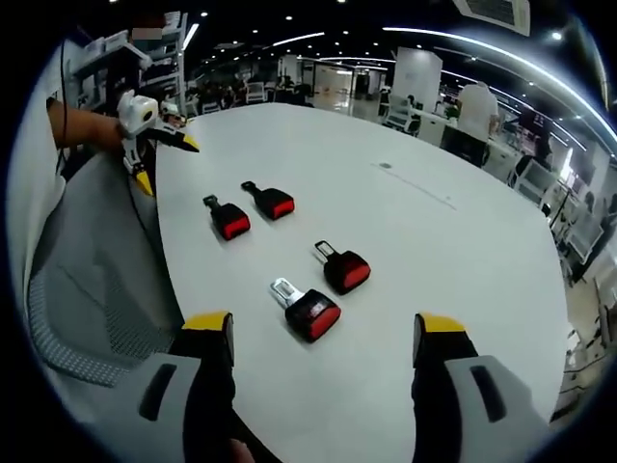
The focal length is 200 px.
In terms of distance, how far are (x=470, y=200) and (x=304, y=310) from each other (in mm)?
673

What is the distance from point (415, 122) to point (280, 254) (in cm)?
334.0

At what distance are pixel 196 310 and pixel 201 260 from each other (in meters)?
0.087

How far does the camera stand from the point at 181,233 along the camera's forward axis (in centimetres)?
32.2

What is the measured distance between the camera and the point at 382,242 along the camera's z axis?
35.0 cm

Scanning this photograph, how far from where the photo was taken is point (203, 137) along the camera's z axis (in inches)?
31.75

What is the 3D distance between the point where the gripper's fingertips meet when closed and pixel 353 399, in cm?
12.7

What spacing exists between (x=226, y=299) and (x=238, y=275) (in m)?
0.043

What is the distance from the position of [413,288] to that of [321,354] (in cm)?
16.8

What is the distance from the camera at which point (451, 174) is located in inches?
28.27

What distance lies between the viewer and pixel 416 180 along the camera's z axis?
58.8 cm

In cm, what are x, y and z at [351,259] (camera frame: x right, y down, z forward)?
(4.9, 4.0, 27.0)

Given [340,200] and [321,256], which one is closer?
[321,256]

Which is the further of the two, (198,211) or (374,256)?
(198,211)

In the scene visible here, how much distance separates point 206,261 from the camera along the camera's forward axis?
0.283 meters

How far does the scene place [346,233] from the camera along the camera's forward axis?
0.361 m

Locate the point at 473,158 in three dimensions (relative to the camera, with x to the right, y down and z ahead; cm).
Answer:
(198.5, -89.3, 186.8)

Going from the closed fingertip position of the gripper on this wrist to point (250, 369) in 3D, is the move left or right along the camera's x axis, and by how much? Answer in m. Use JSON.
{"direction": "left", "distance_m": 0.075}

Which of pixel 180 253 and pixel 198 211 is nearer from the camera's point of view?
pixel 180 253

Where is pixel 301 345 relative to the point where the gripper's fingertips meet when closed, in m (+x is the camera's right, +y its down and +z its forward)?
(-0.020, 0.070, 0.080)

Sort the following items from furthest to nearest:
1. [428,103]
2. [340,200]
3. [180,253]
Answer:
1. [428,103]
2. [340,200]
3. [180,253]

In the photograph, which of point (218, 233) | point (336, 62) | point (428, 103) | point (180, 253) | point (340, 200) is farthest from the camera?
point (336, 62)

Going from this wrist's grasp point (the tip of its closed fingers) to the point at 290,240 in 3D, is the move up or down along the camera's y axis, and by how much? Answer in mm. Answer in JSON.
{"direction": "up", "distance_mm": 44}

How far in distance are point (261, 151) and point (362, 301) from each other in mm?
570

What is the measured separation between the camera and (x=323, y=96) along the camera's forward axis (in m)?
4.592

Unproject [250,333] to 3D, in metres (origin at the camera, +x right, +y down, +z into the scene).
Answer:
(-0.077, 0.122, 0.210)

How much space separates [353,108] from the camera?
4.412 metres
